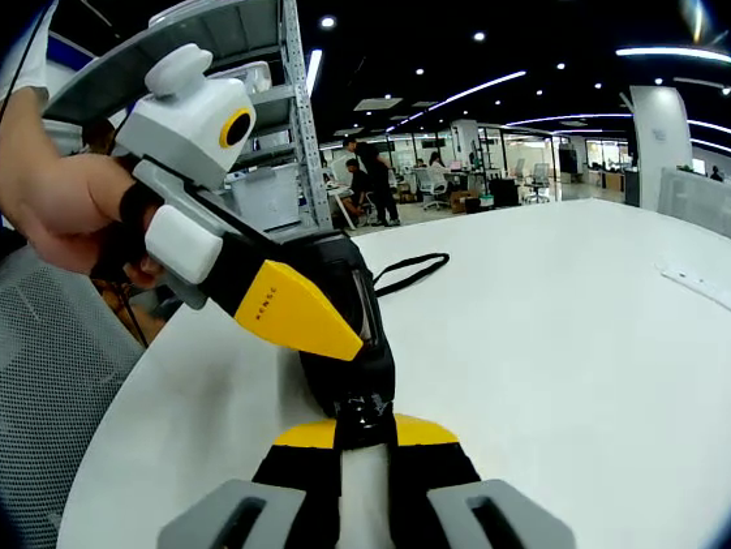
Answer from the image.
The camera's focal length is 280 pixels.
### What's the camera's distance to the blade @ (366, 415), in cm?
Looks like 11.1cm.

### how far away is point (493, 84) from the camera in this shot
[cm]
Approximately 366.4cm.

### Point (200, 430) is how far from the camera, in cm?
Its depth is about 12.2cm.

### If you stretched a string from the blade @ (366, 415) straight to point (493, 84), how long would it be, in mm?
Roughly 5460mm.

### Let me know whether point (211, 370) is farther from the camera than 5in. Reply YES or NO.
YES.

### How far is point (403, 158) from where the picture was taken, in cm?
The depth is 549.7cm.

